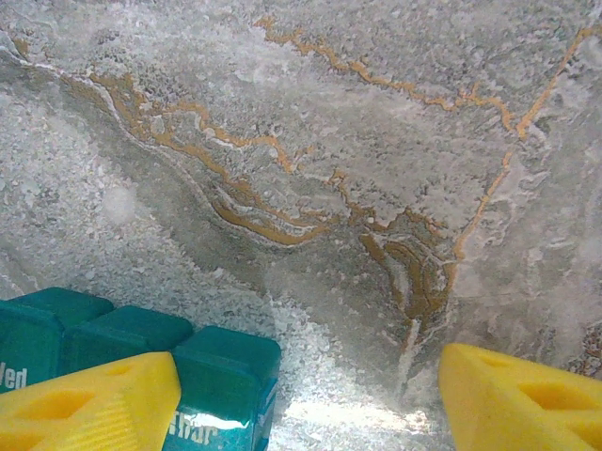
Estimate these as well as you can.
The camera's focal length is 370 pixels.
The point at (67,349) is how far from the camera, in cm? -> Looks like 9.8 cm.
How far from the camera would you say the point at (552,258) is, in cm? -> 9.1 cm from the camera.
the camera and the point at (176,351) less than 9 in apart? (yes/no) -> yes
